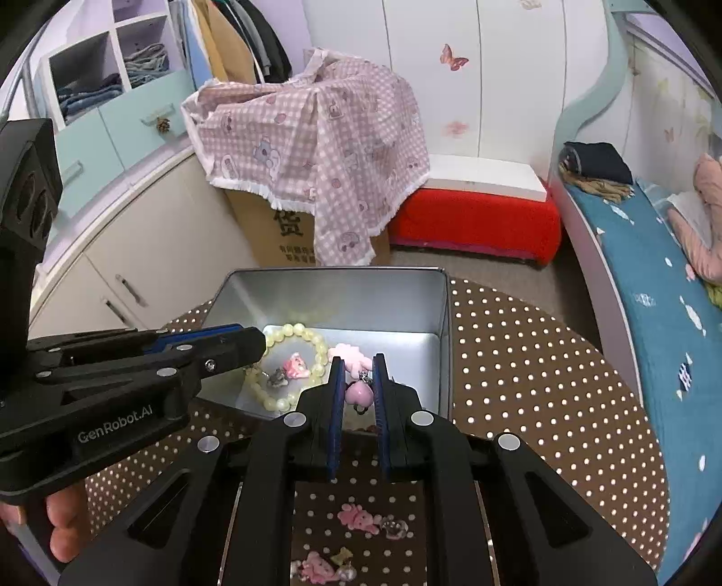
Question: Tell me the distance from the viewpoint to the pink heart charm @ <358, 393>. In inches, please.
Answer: 4.4

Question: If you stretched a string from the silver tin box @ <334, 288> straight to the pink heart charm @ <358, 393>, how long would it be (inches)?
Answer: 3.2

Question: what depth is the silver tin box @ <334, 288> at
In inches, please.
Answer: 7.0

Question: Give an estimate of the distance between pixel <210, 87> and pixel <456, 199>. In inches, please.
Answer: 37.8

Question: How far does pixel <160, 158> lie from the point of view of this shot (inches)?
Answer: 25.3

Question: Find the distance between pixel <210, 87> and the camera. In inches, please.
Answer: 22.2

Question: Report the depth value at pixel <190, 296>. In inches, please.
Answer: 30.5

